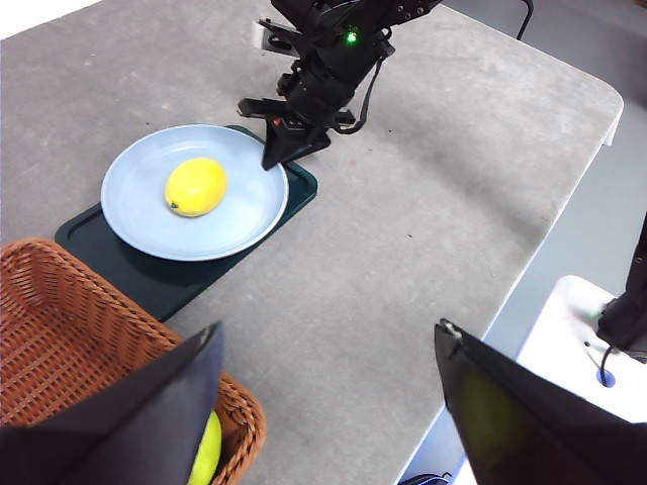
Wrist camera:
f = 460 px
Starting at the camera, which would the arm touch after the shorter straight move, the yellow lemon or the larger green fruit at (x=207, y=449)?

the larger green fruit

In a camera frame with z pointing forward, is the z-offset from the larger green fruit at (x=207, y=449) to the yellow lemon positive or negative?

positive

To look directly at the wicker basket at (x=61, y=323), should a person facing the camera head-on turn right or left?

right

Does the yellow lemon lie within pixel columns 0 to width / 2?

yes

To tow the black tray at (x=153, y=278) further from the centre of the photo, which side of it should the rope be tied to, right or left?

left

